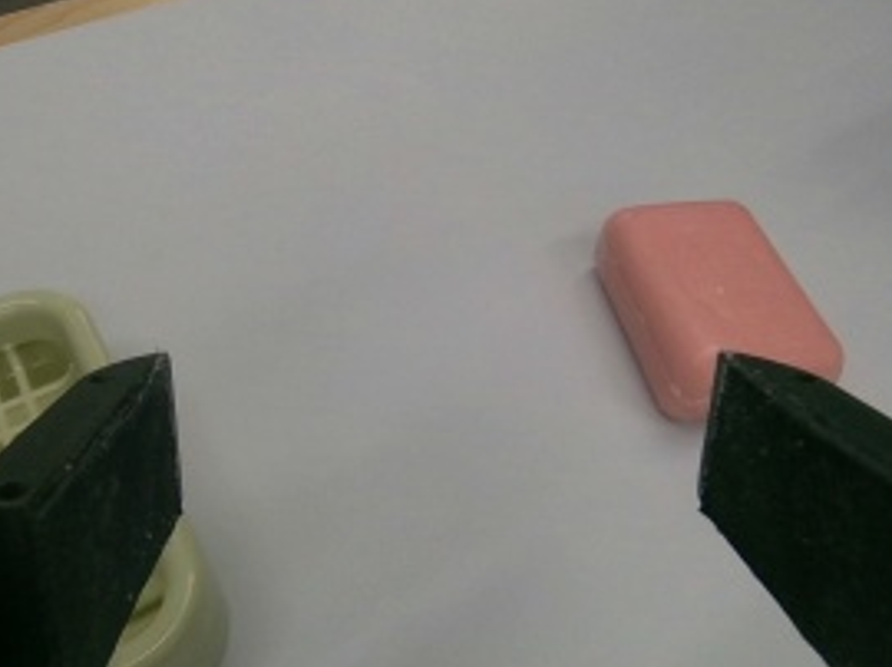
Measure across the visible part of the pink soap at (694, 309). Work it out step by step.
Physical size: about 5.6 cm
Edge pixels: (628, 340), (787, 267)
Apparent size = sqrt((787 - 628)^2 + (340 - 267)^2) = 175 px
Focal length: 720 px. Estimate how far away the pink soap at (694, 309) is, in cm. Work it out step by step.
Depth = focal length * physical size / apparent size = 720 * 5.6 / 175 = 23.0 cm
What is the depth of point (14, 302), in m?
0.211
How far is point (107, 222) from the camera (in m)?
0.279
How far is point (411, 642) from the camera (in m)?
0.185
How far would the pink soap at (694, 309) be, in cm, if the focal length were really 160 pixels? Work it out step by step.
Depth = focal length * physical size / apparent size = 160 * 5.6 / 175 = 5.1 cm
